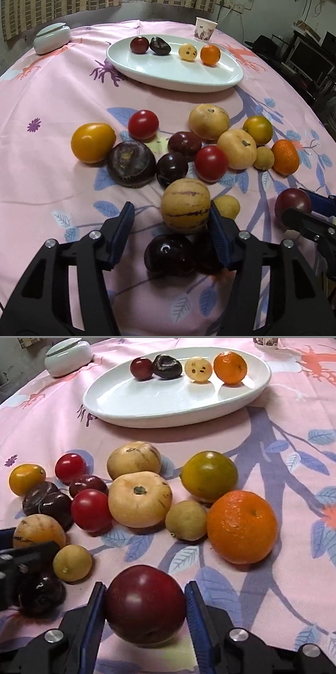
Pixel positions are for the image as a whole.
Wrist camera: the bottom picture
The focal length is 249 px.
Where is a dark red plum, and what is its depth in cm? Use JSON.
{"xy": [146, 604], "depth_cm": 10.2}
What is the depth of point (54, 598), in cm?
15.6
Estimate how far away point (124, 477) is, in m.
0.181
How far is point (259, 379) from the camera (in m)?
0.250
